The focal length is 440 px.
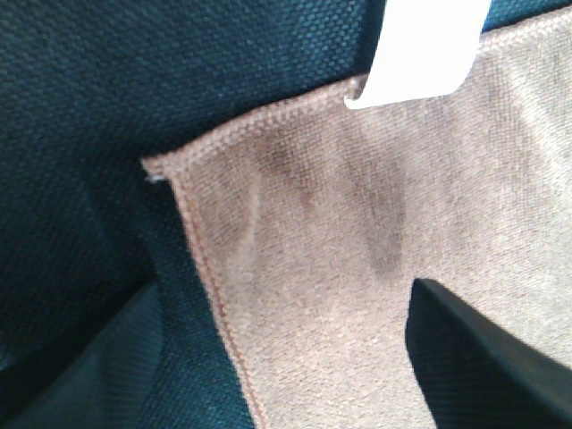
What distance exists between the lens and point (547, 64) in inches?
5.06

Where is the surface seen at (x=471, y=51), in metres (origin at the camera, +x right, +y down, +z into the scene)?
(0.050, -0.038, 0.118)

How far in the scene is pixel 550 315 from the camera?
0.165m

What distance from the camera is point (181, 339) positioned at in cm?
12.5

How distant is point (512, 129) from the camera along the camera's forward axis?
0.435 ft

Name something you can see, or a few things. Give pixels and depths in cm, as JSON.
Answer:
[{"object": "towel", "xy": [376, 267], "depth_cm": 13.6}, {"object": "tag", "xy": [420, 50], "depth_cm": 11.5}]

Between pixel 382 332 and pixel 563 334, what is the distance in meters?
0.079

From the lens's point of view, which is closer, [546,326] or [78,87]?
[78,87]

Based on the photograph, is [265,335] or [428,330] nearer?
[428,330]

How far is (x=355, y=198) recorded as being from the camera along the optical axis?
126 mm

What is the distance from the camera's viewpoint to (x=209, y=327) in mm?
125

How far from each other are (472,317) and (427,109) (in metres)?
0.057

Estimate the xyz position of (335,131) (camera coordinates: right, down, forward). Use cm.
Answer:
(1.4, -1.7, 11.8)

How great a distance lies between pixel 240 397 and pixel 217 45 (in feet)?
0.337

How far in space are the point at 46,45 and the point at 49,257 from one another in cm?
4.9

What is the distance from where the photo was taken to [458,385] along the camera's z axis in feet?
0.302

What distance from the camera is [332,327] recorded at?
0.457 feet

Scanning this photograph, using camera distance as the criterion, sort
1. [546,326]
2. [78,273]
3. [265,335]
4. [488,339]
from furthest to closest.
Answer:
[546,326] > [265,335] > [78,273] > [488,339]
